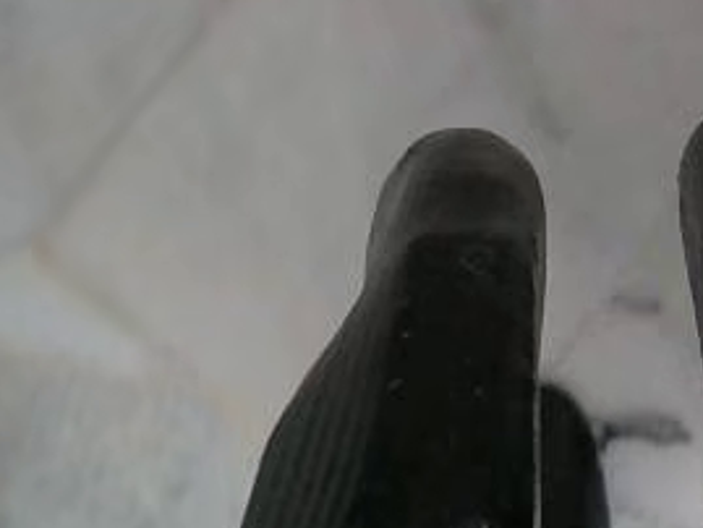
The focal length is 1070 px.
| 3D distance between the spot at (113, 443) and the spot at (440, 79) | 30.7 cm |
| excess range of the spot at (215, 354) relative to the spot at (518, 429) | 63.5 cm |
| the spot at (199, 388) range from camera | 70.4 cm |
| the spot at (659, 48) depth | 63.7 cm |
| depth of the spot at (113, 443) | 71.6 cm |
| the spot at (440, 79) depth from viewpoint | 66.8 cm |
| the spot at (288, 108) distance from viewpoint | 68.9 cm |
